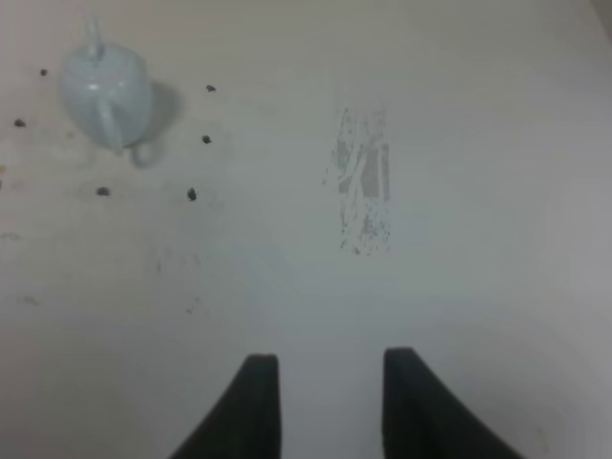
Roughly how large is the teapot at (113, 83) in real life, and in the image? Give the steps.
Physical size ≈ 7.6 cm
Edge pixels: (80, 128), (137, 53)
Size in pixels = √((137 − 80)² + (128 − 53)²) = 94 px
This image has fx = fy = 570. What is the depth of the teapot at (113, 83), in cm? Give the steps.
Distance = focal length × physical size ÷ size in pixels = 570 × 7.6 ÷ 94 = 46.1 cm
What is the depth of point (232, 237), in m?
0.446
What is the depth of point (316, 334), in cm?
39.8
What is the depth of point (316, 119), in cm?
53.0
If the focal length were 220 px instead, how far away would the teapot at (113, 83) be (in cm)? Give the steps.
Distance = focal length × physical size ÷ size in pixels = 220 × 7.6 ÷ 94 = 17.8 cm
